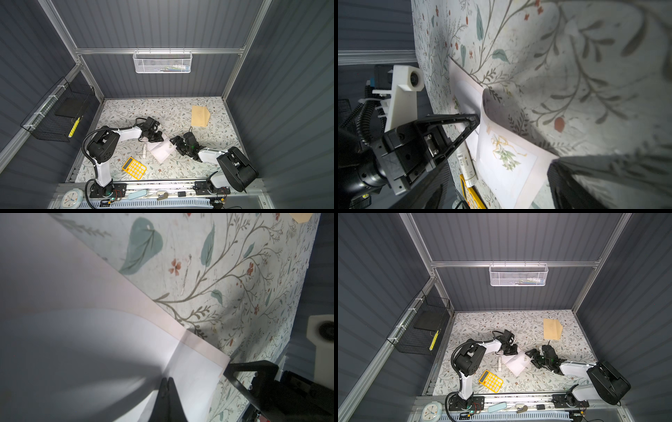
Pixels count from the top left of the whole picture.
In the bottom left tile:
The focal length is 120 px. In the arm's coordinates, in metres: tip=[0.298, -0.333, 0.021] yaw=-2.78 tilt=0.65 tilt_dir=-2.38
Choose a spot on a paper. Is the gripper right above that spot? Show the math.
Paper: pixel (107, 348)
Spot straight below the gripper: (161, 380)
Offset right in the image ≈ -0.037 m
Offset up in the image ≈ 0.040 m
Image right, in the arm's axes = (cos(yaw), sin(yaw)) = (cos(-2.78), sin(-2.78)) = (-0.935, -0.354)
Image up, in the arm's axes = (-sin(yaw), cos(yaw)) = (0.354, -0.935)
Move = offset right × image right + offset up × image up = -0.037 × (-0.935, -0.354) + 0.040 × (0.354, -0.935) = (0.049, -0.024) m
Target = tip + move = (0.298, -0.333) + (0.049, -0.024) = (0.347, -0.357) m
Length of the move = √(0.049² + (-0.024)²) = 0.055 m
Lined up (within 0.02 m)? 0.055 ≥ 0.02, so no
